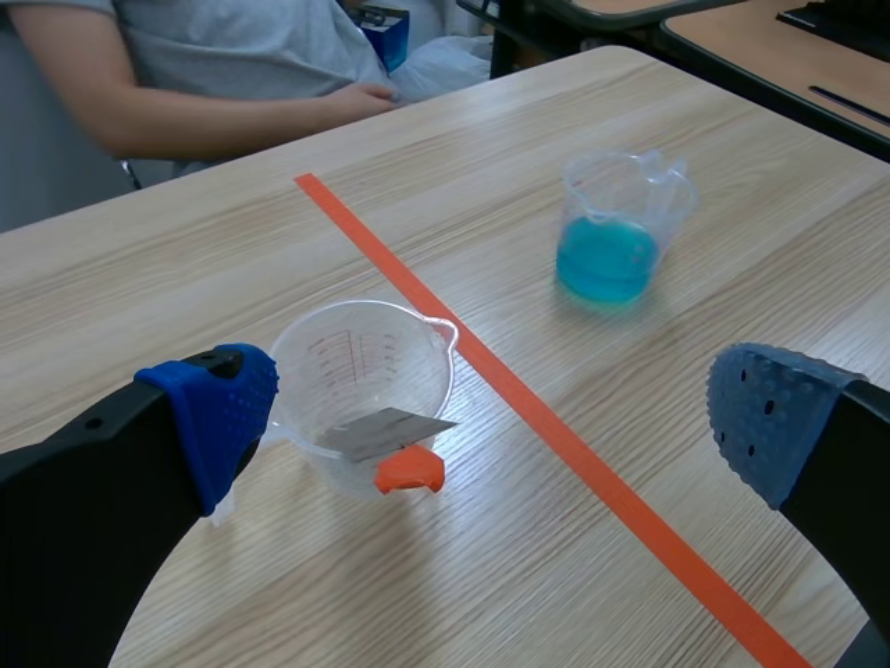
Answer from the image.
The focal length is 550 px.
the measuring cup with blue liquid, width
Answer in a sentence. Side to side, the width of the measuring cup with blue liquid is about 3.4 inches.
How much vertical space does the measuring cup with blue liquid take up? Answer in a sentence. The measuring cup with blue liquid rises 3.3 inches from the work surface.
